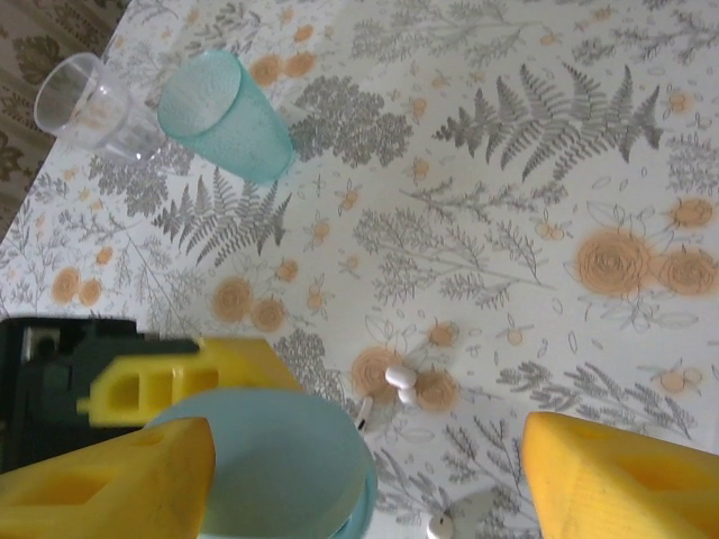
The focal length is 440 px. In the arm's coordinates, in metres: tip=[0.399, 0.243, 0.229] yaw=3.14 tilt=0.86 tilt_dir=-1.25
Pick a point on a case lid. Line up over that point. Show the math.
Case lid: at (275, 473)
Where the gripper would land: (481, 433)
Error right in the picture ≈ -0.020 m
Error up in the picture ≈ -0.007 m
Picture right, in the arm's axes = (cos(yaw), sin(yaw)) = (cos(3.14), sin(3.14)) = (-1.000, 0.002)
Picture up, in the arm's axes = (-sin(yaw), cos(yaw)) = (-0.002, -1.000)
Move = error right × picture right + error up × picture up = -0.020 × (-1.000, 0.002) + (-0.007) × (-0.002, -1.000) = (0.020, 0.007) m
Target = tip + move = (0.399, 0.243) + (0.020, 0.007) = (0.419, 0.250) m
Distance to move = √(0.020² + 0.007²) = 0.021 m
Lined up already (within 0.02 m)? 0.021 ≥ 0.02, so no
